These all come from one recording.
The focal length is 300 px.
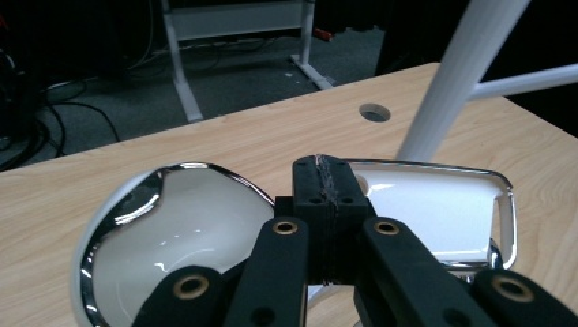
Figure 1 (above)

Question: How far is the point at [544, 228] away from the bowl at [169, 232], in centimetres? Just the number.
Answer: 39.4

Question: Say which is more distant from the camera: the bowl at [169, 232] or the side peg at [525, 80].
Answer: bowl

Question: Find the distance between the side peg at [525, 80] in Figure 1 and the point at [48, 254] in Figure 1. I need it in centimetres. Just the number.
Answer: 37.7

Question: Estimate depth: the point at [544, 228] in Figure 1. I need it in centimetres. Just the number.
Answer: 33.0

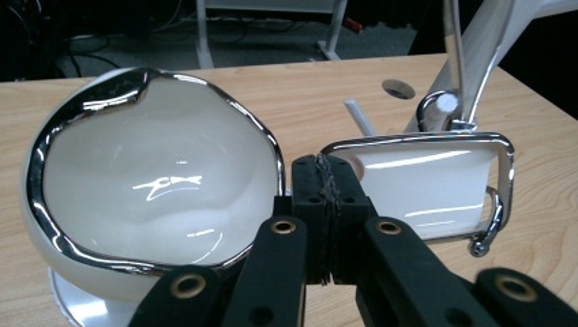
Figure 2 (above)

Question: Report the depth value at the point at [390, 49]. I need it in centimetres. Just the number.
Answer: 200.1

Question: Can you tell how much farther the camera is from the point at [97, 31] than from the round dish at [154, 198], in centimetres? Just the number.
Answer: 133.6

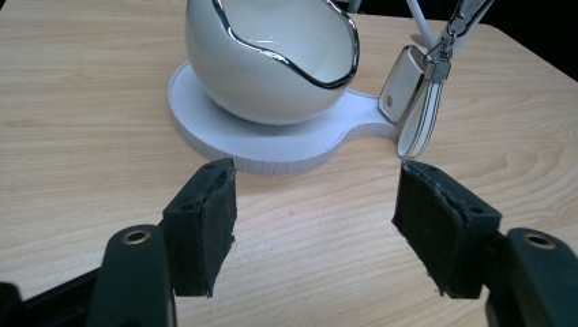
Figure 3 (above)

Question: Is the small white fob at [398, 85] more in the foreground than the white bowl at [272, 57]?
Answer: No

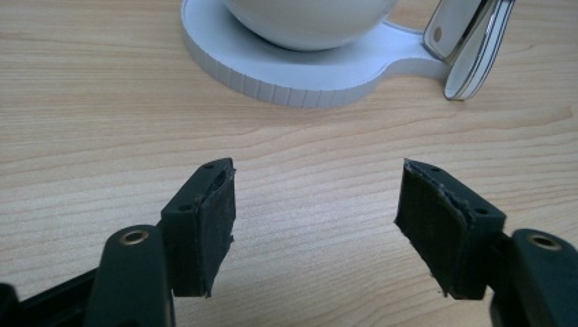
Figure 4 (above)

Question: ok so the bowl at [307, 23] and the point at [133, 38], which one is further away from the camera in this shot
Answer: point at [133, 38]

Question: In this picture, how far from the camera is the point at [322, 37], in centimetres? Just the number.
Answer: 18.1

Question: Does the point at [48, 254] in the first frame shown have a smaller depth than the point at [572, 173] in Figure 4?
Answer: No

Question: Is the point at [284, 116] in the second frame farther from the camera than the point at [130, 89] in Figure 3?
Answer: Yes

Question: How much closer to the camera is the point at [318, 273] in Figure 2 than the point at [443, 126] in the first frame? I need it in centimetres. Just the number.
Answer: 7.9

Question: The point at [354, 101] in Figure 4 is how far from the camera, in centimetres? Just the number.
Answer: 21.3

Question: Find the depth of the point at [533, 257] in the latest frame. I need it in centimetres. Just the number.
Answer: 5.9

